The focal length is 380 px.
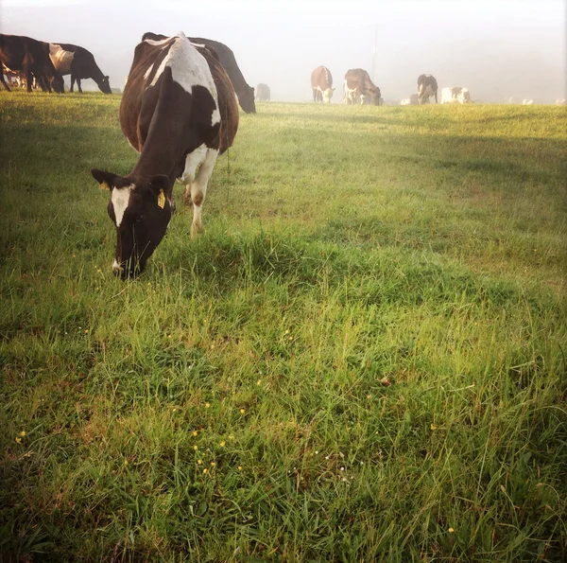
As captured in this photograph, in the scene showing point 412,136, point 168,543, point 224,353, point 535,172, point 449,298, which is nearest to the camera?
point 168,543

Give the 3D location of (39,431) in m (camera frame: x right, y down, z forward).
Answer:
(-1.14, 0.70, 1.80)

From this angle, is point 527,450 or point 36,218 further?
point 36,218

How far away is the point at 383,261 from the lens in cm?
365

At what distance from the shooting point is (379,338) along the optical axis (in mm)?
2578

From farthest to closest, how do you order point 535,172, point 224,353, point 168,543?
1. point 535,172
2. point 224,353
3. point 168,543

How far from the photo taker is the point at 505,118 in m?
11.0

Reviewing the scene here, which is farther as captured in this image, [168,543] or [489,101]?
[489,101]

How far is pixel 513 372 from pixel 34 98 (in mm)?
6345

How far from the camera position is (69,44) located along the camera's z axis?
4527 millimetres

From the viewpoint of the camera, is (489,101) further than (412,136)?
Yes

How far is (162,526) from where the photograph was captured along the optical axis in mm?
1393

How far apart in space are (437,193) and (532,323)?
428cm

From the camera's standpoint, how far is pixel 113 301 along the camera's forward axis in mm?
2768

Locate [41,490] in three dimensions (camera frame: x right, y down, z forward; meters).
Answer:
(-0.95, 0.82, 1.51)

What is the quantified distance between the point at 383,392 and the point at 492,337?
772mm

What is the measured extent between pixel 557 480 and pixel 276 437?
118 cm

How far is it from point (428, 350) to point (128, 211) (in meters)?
2.43

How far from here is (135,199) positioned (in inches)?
120

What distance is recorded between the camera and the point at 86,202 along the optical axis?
4375 mm

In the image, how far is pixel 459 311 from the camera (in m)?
2.93

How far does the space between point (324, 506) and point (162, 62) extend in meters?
4.44

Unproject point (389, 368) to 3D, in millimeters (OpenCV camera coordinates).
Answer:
(632, 517, 2279)
